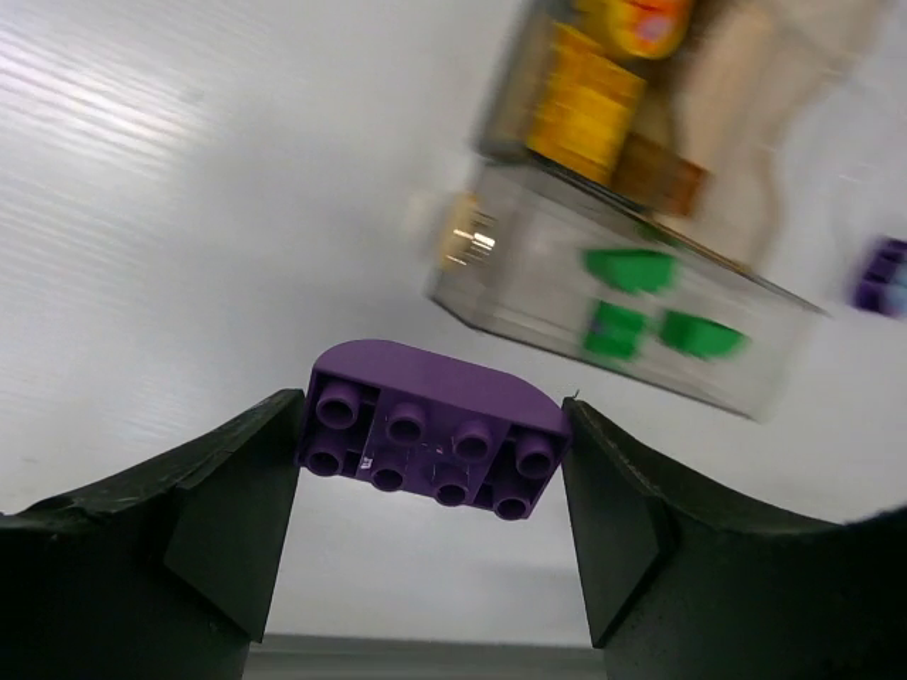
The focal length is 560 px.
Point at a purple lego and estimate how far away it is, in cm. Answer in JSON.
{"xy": [401, 418], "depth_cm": 12.2}
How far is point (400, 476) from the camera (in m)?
0.136
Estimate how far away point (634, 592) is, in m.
0.087
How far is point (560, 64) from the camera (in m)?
0.279
